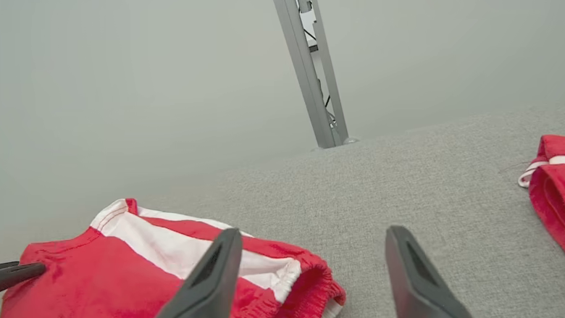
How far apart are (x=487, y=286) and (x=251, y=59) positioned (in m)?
0.54

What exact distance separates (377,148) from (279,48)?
322mm

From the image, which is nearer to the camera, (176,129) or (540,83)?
(540,83)

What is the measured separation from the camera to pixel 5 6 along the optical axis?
0.64 m

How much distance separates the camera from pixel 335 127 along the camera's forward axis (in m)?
0.69

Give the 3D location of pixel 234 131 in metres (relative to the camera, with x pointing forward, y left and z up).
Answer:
(0.720, 0.096, 0.055)

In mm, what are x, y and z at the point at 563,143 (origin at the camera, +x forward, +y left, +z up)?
(238, -201, 12)

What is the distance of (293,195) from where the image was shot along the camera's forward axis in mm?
345

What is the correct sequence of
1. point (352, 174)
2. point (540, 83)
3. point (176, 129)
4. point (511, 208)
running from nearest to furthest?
point (511, 208) → point (352, 174) → point (540, 83) → point (176, 129)

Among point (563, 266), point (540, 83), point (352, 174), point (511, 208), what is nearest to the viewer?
point (563, 266)

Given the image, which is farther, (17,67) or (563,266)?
(17,67)

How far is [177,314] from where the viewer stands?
0.243 ft

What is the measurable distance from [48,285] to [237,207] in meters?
0.17

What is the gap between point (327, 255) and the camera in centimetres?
25.5

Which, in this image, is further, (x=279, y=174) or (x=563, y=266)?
(x=279, y=174)

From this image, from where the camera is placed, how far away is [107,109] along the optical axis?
72.4cm

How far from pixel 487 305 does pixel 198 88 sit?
0.60 meters

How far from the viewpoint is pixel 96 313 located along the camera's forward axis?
0.797 ft

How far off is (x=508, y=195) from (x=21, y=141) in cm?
90.4

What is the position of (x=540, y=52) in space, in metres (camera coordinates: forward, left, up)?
(0.568, -0.434, 0.180)

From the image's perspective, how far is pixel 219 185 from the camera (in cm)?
42.8

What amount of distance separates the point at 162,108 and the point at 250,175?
0.36m

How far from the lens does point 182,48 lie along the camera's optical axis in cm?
64.6
